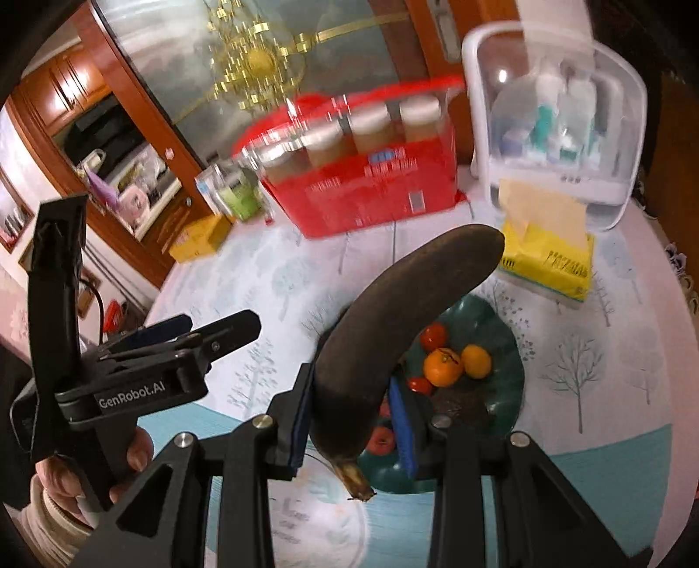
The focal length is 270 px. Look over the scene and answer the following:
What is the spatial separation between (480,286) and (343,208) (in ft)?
0.759

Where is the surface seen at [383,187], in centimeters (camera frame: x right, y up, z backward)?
(4.8, 16.3, -35.8)

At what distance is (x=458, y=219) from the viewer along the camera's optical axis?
0.387m

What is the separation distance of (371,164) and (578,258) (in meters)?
0.290

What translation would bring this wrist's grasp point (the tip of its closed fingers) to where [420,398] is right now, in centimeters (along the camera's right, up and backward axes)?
(2.5, 0.0, 3.8)

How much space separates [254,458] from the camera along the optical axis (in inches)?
2.42

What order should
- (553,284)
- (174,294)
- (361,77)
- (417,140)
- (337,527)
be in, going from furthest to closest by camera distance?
(174,294), (361,77), (417,140), (553,284), (337,527)

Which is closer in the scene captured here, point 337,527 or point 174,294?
point 337,527

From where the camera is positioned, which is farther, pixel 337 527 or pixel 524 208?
pixel 524 208

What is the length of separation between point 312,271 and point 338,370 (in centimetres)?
34.1

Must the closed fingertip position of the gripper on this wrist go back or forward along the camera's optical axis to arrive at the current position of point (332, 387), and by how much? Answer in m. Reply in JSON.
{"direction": "back", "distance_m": 0.026}

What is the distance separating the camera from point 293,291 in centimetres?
42.0

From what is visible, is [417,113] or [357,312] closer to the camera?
[357,312]

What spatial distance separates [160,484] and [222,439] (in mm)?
27

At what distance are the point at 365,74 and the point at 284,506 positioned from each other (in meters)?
0.704

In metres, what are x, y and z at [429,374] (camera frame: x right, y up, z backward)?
(0.078, -0.074, -0.251)

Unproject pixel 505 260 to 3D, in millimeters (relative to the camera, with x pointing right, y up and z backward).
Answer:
(186, 48, -281)

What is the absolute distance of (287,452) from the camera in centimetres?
6.9

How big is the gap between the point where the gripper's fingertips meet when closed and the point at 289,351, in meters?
0.251

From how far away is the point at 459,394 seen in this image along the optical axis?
0.694 feet

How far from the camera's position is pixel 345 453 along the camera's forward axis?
0.107 metres

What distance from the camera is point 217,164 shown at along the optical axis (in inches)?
18.64

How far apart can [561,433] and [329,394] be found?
265mm

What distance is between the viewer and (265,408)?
32.4cm

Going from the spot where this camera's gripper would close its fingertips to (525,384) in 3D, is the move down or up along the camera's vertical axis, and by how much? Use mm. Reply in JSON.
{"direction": "down", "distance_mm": 54}

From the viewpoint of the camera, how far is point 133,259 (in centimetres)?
101.5

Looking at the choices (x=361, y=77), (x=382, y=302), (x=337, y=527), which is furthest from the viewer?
(x=361, y=77)
